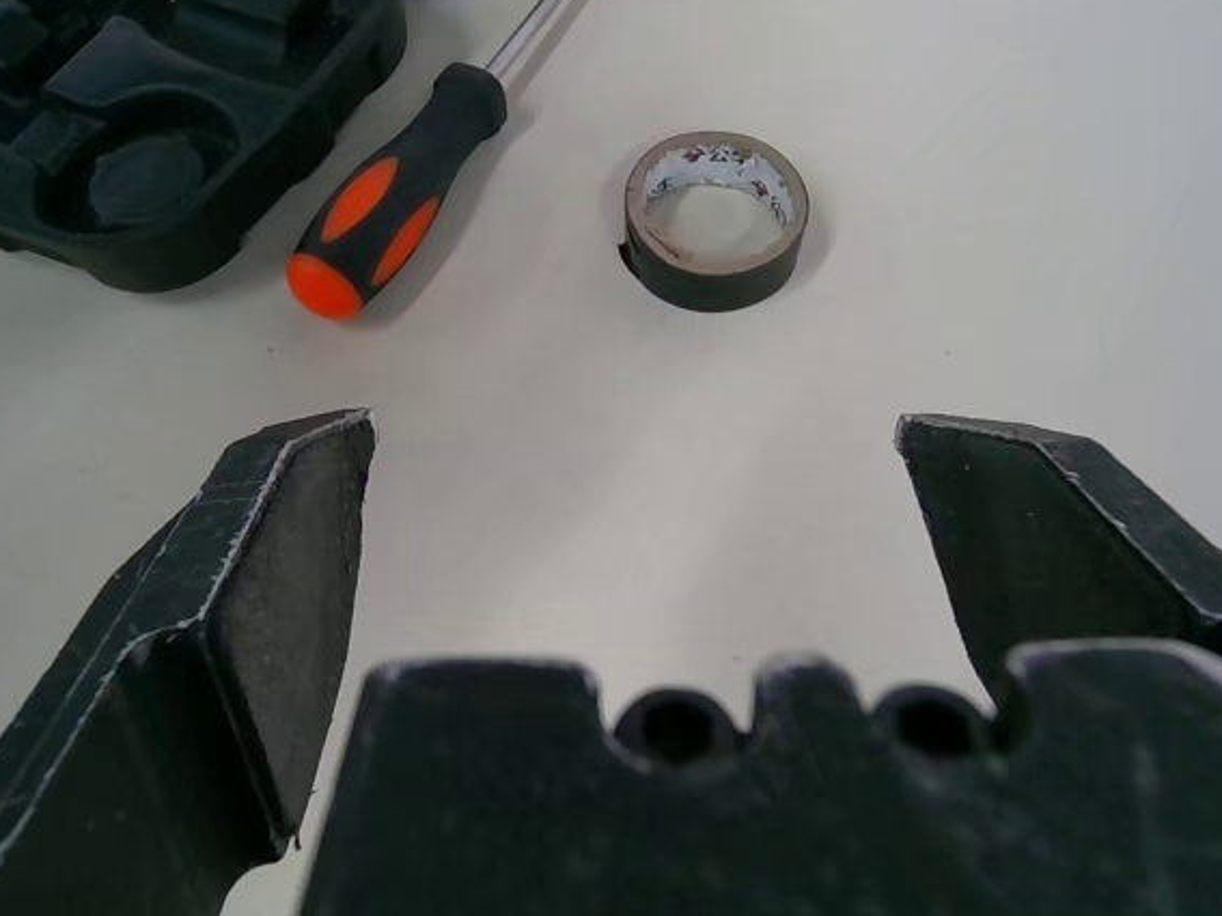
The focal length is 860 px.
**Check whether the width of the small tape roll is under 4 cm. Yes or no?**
No.

